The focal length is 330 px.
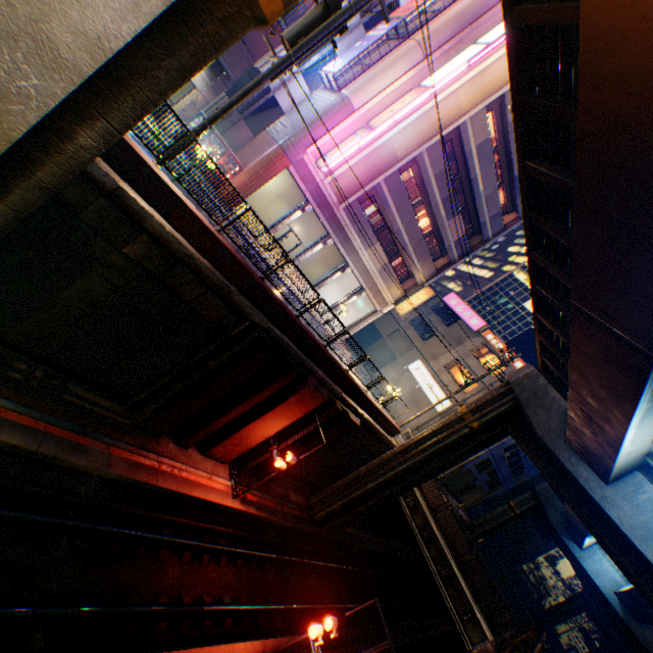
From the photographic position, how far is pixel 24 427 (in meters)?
9.02

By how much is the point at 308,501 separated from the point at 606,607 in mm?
31565

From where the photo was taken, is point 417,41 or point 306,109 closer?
point 417,41

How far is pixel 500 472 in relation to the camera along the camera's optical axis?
35375 millimetres

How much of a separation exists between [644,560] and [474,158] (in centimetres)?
2247

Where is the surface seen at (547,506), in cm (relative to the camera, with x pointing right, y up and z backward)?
(2311, -1884, -3416)

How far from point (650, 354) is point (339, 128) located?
1742cm

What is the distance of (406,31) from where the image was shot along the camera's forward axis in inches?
696

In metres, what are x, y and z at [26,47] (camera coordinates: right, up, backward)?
(-4.13, 3.83, -4.48)

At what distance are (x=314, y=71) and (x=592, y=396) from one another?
89.5ft

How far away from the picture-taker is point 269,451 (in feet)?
50.2

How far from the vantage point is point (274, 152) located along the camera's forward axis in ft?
61.1

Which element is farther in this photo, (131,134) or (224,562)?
(224,562)

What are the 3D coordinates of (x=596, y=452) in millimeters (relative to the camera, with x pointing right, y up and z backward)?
(10506, -4906, -12711)

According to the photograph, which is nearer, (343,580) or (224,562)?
(224,562)

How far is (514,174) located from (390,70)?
12232 mm

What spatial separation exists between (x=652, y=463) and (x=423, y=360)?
23.2 m

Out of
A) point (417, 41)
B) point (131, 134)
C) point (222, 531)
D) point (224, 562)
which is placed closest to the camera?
point (131, 134)

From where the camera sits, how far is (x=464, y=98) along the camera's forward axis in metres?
19.5

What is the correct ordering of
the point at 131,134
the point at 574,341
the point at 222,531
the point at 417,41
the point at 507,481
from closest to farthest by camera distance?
the point at 574,341 → the point at 131,134 → the point at 222,531 → the point at 417,41 → the point at 507,481

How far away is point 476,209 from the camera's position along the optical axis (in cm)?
2470

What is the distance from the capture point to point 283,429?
15797mm

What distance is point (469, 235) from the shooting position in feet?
92.3
